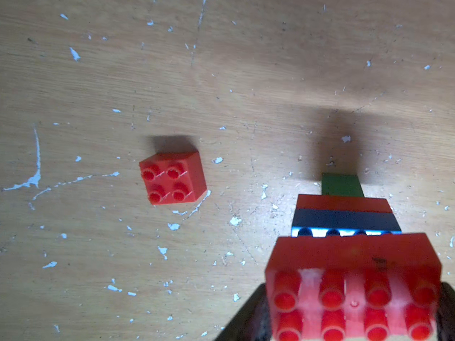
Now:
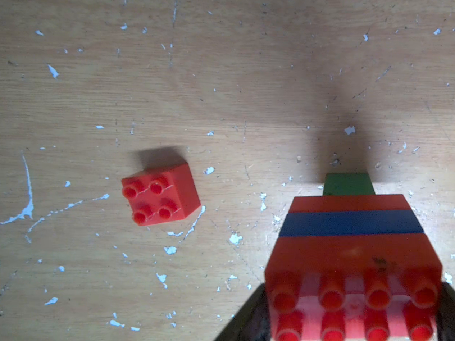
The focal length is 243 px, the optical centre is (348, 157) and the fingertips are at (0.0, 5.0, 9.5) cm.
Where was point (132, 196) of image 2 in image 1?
[149, 179]
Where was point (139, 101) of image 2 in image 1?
[158, 92]
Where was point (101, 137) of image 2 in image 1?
[117, 120]
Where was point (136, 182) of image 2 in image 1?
[153, 166]
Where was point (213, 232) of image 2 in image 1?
[215, 213]
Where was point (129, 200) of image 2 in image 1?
[145, 182]
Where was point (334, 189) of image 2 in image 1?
[330, 188]
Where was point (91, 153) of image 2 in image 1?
[106, 134]
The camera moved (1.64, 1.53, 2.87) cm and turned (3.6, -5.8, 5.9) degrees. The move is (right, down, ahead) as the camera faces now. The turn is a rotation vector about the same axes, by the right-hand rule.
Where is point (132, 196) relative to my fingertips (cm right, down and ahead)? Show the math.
Match in image 1: (149, 179)
Lens distortion: small
Without the rotation = (149, 179) rotated by (-3.6, 5.8, -5.9) degrees = (189, 210)
Parallax in x = 189 − 132 = 57 px
Pixels from centre = 189 − 348 = -159 px
Depth = (focal length × move right − pixels from centre × move ahead) / parallax = (243 × 1.64 − (-159) × 2.87) / 57 = (398.52 − (-456.33)) / 57 = 854.85 / 57 = 15.0 cm
Right of the camera = (x − centre x) × depth / focal length = (132 − 348) × 15.0 / 243 = -13.3 cm
Down from the camera = (y − centre y) × depth / focal length = (196 − 157) × 15.0 / 243 = 2.4 cm
Offset = (right, down, depth) − fingertips = (-13.3, 2.4, 15.0) − (0.0, 5.0, 9.5) = (-13.3, -2.6, 5.5) cm
Is that point where the fingertips would close? no
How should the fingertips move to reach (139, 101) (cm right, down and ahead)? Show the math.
Match in image 1: (158, 92)
Lens distortion: small
Without the rotation = (158, 92) rotated by (-3.6, 5.8, -5.9) degrees = (192, 129)
Parallax in x = 192 − 139 = 53 px
Pixels from centre = 192 − 348 = -156 px
Depth = (focal length × move right − pixels from centre × move ahead) / parallax = (243 × 1.64 − (-156) × 2.87) / 53 = (398.52 − (-447.72)) / 53 = 846.24 / 53 = 16.0 cm
Right of the camera ≈ -13.8 cm
Down from the camera ≈ -3.4 cm
Offset = (right, down, depth) − fingertips = (-13.8, -3.4, 16.0) − (0.0, 5.0, 9.5) = (-13.8, -8.4, 6.5) cm
Is that point where the fingertips would close? no
